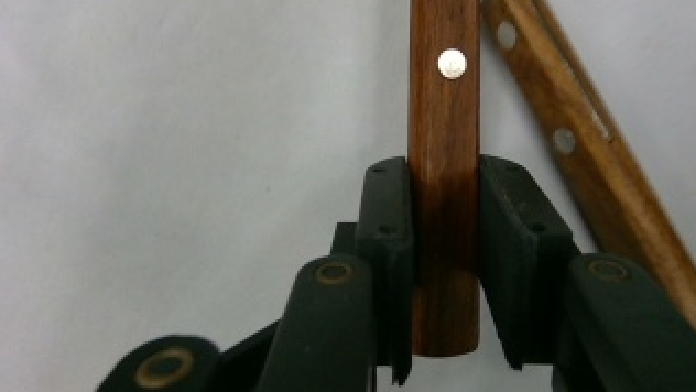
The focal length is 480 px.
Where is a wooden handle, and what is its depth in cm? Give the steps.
Location: (631, 227)
Endpoints: (573, 194), (636, 158)
Apparent span = √((636 - 573)² + (194 - 158)²) = 73 px
Physical span ≈ 1.6 cm
Depth = focal length × physical span / apparent span = 480 × 1.6 / 73 = 10.5 cm
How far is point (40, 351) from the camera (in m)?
0.126
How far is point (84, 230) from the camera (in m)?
0.125
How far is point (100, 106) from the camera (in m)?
0.125
